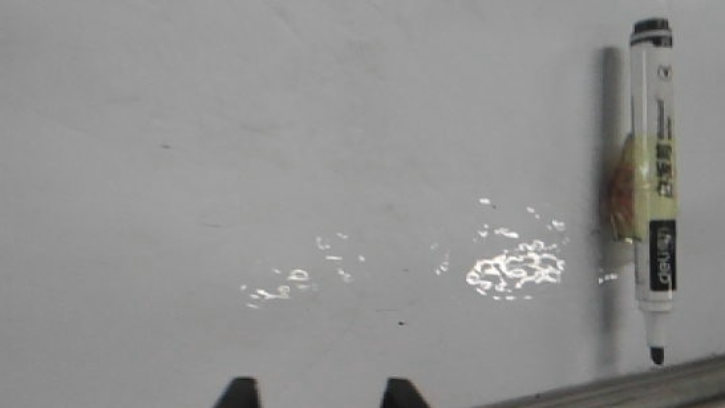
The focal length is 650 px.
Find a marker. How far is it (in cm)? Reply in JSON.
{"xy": [651, 72], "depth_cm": 26.3}
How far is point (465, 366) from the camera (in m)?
0.246
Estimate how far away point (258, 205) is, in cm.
21.5
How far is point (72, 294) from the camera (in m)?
0.196
